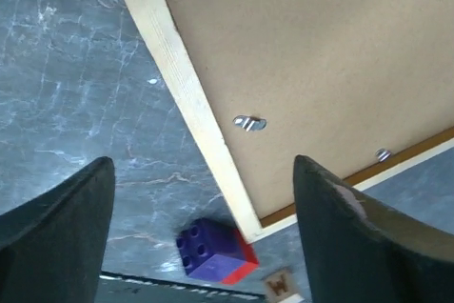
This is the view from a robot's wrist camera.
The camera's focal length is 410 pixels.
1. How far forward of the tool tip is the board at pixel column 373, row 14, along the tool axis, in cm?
9.5 cm
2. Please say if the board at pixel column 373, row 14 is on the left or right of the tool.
right
